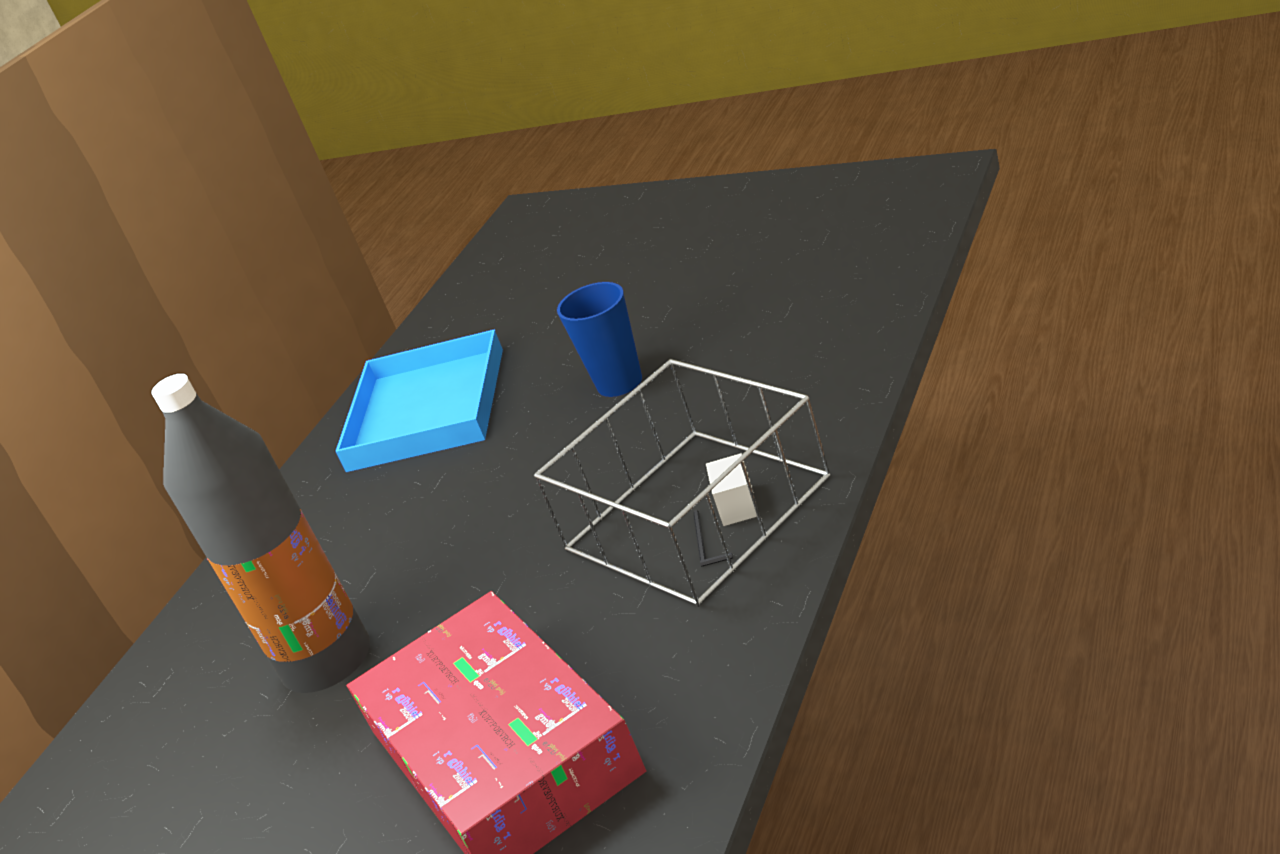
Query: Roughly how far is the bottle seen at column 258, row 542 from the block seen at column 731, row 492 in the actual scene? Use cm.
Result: It's about 41 centimetres.
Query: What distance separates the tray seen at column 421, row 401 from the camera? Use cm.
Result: I'd say 167 centimetres.
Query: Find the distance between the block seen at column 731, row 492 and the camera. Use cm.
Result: The depth is 131 centimetres.
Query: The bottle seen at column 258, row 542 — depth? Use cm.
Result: I'd estimate 121 centimetres.
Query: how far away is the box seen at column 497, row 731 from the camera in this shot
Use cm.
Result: About 111 centimetres.
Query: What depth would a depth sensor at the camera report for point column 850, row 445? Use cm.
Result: It's roughly 137 centimetres from the lens.
